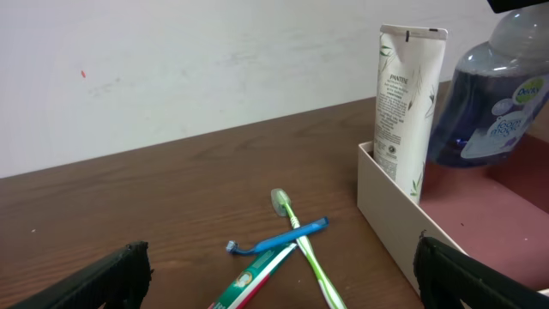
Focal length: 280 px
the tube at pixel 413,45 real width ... 2.0 inches
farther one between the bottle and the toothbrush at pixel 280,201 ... The toothbrush
